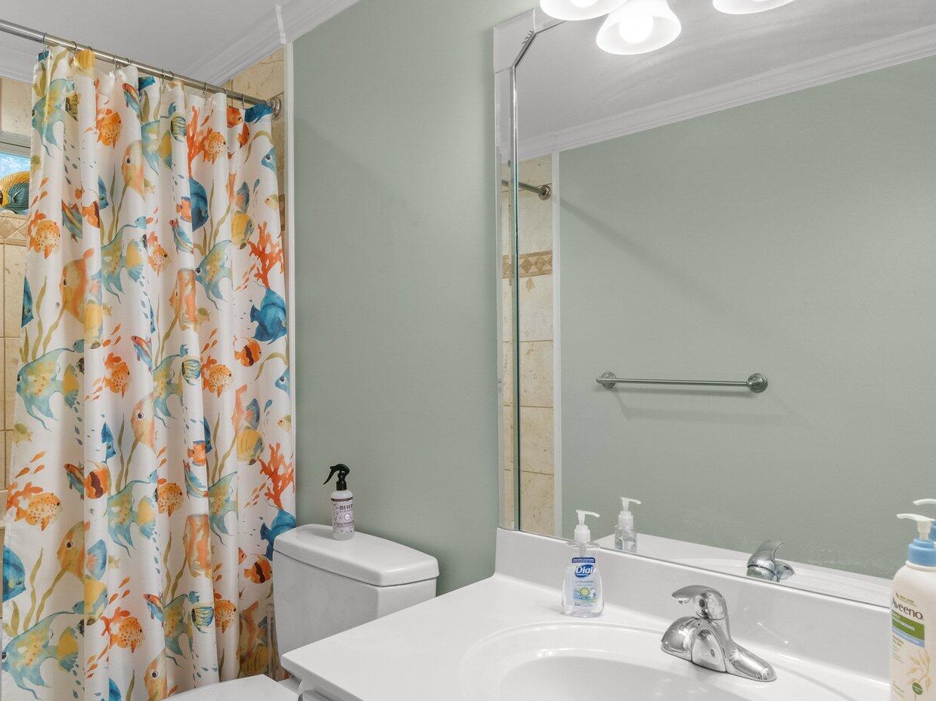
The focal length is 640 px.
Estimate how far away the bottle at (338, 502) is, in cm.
171.6
